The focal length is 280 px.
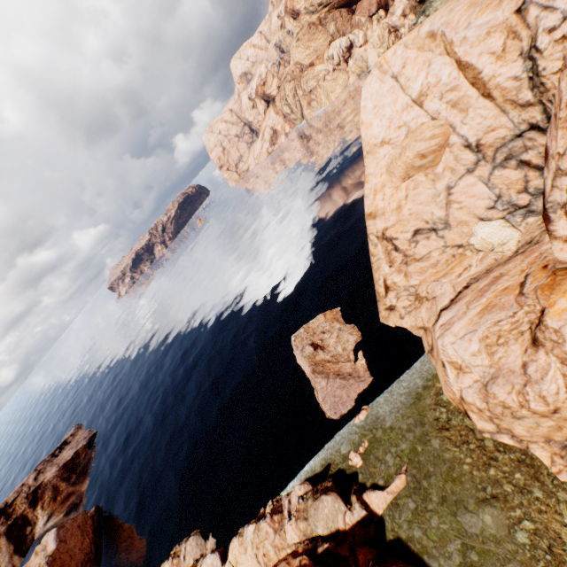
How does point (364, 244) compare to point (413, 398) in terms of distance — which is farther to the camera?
point (364, 244)

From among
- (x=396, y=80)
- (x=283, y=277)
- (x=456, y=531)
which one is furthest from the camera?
(x=283, y=277)

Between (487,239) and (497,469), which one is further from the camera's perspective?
(487,239)

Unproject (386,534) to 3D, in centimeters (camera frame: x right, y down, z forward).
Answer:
(672, 1636, 1847)

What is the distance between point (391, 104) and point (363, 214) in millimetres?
24094

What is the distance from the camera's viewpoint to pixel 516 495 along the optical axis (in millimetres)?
15211

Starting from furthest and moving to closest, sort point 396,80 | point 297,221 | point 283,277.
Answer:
point 297,221
point 283,277
point 396,80

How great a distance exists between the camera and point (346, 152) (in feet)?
232

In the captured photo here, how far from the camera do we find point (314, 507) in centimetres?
2183

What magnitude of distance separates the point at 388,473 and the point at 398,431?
3183 mm

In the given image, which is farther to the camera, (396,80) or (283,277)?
(283,277)

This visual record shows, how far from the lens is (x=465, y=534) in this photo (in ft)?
51.3

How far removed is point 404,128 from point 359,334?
21648mm

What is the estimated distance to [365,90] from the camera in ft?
88.3

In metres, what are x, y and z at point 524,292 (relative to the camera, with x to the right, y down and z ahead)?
(14.05, 0.54, 16.50)

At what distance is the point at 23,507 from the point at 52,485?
5.85 m

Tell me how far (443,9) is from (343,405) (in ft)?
109

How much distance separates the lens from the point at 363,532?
1939 centimetres

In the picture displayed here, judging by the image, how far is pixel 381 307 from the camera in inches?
1261

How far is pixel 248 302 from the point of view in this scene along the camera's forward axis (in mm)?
58781

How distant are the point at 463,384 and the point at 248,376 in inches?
1234

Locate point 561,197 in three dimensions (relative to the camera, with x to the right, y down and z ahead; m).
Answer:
(13.49, -4.19, 13.77)

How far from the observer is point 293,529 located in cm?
2169
